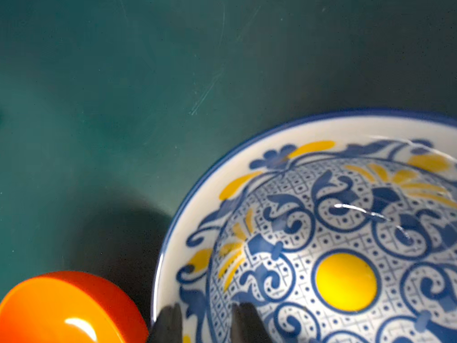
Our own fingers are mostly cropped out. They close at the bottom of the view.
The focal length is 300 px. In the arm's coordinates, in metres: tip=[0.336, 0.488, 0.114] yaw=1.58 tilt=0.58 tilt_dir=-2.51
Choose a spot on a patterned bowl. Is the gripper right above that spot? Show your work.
Patterned bowl: at (426, 261)
Spot straight below the gripper: (264, 247)
Error right in the picture ~ 0.068 m
Error up in the picture ~ 0.014 m (as if seen from straight overhead; perspective puts the point's pixel below the landing spot)
Picture right, in the arm's axes = (cos(yaw), sin(yaw)) = (cos(1.58), sin(1.58)) = (-0.009, 1.000)
Picture up, in the arm's axes = (-sin(yaw), cos(yaw)) = (-1.000, -0.009)
Move = error right * picture right + error up * picture up = 0.068 * (-0.009, 1.000) + 0.014 * (-1.000, -0.009) = (-0.015, 0.068) m
Goal = tip + move = (0.336, 0.488) + (-0.015, 0.068) = (0.321, 0.556) m
Distance to move = sqrt((-0.015)**2 + 0.068**2) = 0.070 m
Lined up (within 0.02 m)? 0.070 >= 0.02, so no
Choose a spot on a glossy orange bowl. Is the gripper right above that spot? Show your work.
Glossy orange bowl: at (68, 334)
Spot straight below the gripper: (264, 247)
Error right in the picture ~ -0.131 m
Error up in the picture ~ -0.064 m
Picture right, in the arm's axes = (cos(yaw), sin(yaw)) = (cos(1.58), sin(1.58)) = (-0.009, 1.000)
Picture up, in the arm's axes = (-sin(yaw), cos(yaw)) = (-1.000, -0.009)
Move = error right * picture right + error up * picture up = -0.131 * (-0.009, 1.000) + (-0.064) * (-1.000, -0.009) = (0.065, -0.130) m
Goal = tip + move = (0.336, 0.488) + (0.065, -0.130) = (0.401, 0.358) m
Distance to move = sqrt(0.065**2 + (-0.130)**2) = 0.145 m
Lined up (within 0.02 m)? 0.145 >= 0.02, so no
